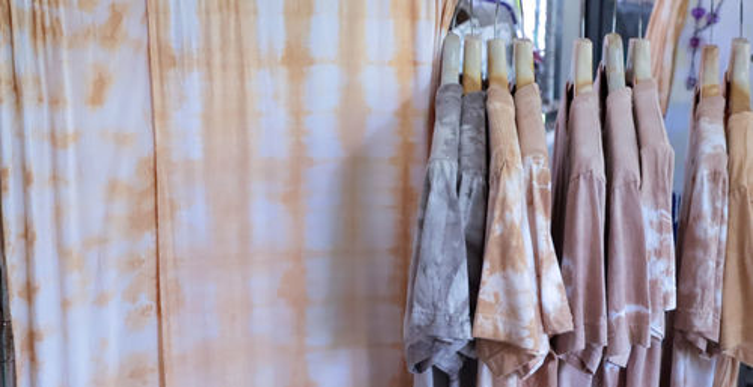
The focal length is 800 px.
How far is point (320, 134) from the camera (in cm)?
149.4
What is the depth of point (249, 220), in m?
1.491
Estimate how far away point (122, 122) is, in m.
1.439
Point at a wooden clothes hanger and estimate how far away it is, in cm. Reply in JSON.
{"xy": [472, 65], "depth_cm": 132.2}
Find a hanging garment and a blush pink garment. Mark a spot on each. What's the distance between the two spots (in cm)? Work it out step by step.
Hanging garment: pixel (582, 235), depth ≈ 122.0 cm
Blush pink garment: pixel (624, 231), depth ≈ 123.2 cm
Difference in the image plane ≈ 6.8 cm
Depth difference = 123.2 − 122.0 = 1.2 cm
Straight-line distance = √(difference in the image plane² + depth difference²) = √(6.8² + 1.2²) = 6.9 cm
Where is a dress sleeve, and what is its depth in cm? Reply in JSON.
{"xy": [545, 249], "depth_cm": 119.5}
